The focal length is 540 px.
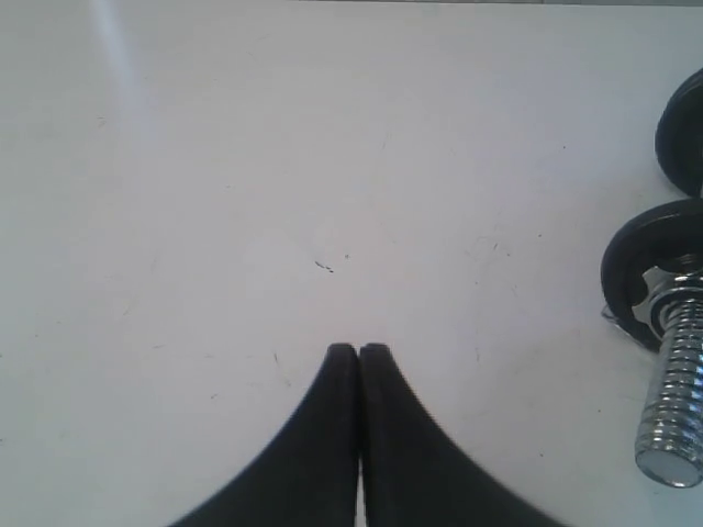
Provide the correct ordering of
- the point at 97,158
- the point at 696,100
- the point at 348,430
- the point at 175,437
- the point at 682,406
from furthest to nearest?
the point at 97,158 > the point at 696,100 > the point at 175,437 > the point at 682,406 > the point at 348,430

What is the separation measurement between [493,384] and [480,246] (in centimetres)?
10.1

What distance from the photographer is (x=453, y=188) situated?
38.2 centimetres

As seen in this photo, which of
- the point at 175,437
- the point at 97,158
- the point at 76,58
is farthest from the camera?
the point at 76,58

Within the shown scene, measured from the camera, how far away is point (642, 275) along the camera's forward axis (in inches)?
10.09

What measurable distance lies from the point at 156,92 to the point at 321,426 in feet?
1.53

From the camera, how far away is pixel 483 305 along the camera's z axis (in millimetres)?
299

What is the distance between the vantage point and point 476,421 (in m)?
0.25

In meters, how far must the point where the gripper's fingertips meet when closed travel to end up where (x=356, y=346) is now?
0.16

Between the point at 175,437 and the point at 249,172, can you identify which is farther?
the point at 249,172

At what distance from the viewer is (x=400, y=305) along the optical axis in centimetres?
29.8

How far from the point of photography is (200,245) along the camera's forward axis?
335mm

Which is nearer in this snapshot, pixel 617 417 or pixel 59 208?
pixel 617 417

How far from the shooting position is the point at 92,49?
55.3 cm

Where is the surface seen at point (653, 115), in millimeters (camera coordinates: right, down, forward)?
(252, -103, 454)

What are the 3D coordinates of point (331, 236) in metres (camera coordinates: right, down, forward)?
(-0.012, -0.002, 0.343)

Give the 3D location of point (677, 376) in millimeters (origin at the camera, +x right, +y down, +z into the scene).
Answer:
(126, 53, 210)

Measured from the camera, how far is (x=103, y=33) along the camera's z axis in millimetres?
584

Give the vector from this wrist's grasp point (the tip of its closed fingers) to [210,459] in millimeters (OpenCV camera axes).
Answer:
(-61, 62, 112)

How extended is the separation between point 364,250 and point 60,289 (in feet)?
0.57

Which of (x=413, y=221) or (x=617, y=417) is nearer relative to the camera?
(x=617, y=417)

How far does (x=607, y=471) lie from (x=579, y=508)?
0.91 inches

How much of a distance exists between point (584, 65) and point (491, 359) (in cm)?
38.0

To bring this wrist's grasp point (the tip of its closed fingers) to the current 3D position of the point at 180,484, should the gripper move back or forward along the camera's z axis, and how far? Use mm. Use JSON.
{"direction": "forward", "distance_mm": 104}

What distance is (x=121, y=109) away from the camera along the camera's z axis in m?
0.47

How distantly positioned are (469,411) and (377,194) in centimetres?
17.1

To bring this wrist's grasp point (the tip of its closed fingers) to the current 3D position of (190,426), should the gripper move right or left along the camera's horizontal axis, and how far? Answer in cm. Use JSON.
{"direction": "left", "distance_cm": 7.3}
